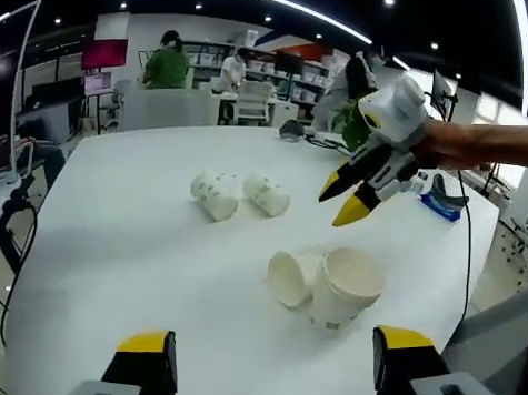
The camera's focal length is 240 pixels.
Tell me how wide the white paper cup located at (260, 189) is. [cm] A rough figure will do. 6 cm or so.
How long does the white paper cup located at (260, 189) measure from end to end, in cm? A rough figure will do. About 11 cm.
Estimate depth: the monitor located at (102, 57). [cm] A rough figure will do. Close to 155 cm.
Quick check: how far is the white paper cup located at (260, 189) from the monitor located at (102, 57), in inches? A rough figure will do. It comes to 107 in.
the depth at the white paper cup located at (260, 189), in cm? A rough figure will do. It's roughly 47 cm from the lens.
